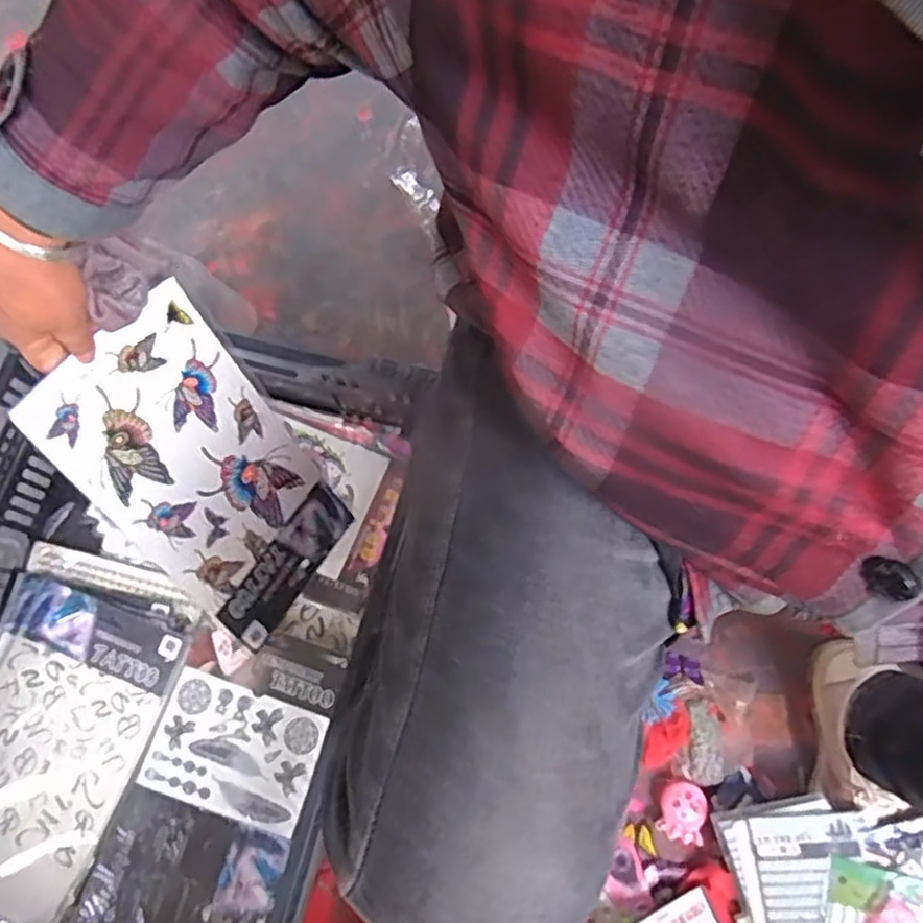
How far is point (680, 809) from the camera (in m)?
0.685
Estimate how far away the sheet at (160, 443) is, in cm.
59.6
